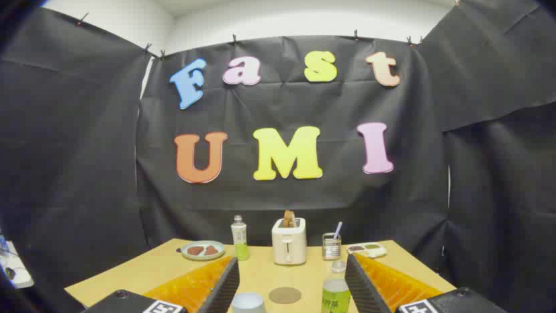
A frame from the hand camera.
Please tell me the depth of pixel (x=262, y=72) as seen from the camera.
1.209 metres

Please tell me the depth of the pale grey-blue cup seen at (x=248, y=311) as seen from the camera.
0.320 metres

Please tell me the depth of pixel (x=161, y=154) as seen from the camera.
1.136 metres

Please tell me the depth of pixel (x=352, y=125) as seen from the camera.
1.102 metres

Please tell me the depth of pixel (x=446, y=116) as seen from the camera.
0.941 metres

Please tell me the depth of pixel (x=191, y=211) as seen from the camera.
1.065 metres

